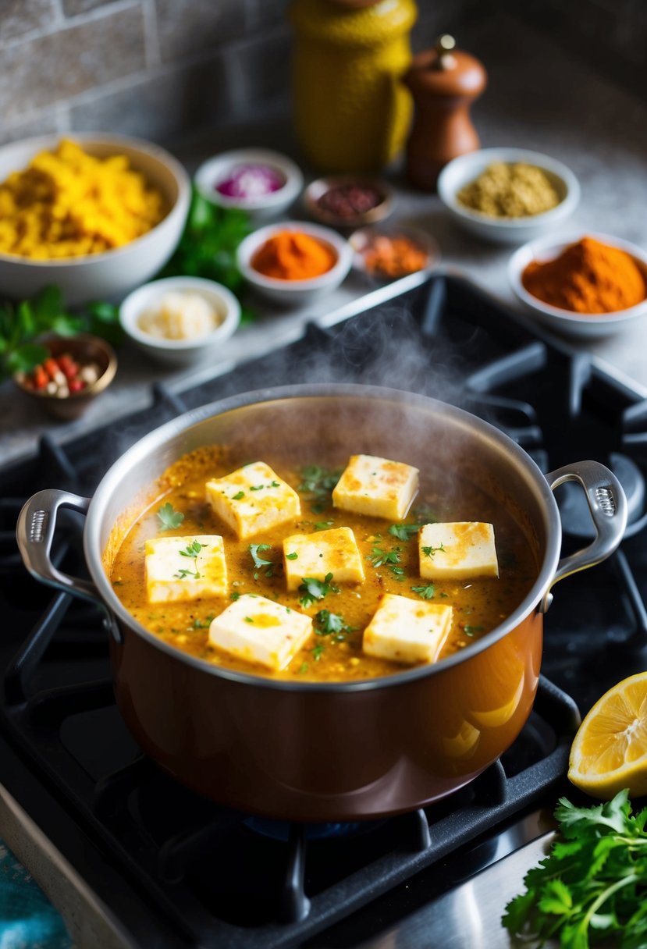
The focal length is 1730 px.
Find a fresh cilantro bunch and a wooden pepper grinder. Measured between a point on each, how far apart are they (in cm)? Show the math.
Fresh cilantro bunch: at (210, 244), depth ≈ 127.1 cm
Wooden pepper grinder: at (442, 109), depth ≈ 133.4 cm
Difference across the image ≈ 20.8 cm
Depth difference = 133.4 - 127.1 = 6.3 cm
Distance = √(difference across the image² + depth difference²) = √(20.8² + 6.3²) = 21.7 cm
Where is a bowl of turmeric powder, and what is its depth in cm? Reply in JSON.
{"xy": [294, 261], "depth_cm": 125.4}
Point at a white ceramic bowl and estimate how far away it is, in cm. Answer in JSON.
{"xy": [506, 224], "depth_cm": 129.5}
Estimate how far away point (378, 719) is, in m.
0.871
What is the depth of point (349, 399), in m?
1.010
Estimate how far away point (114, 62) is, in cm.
134.2
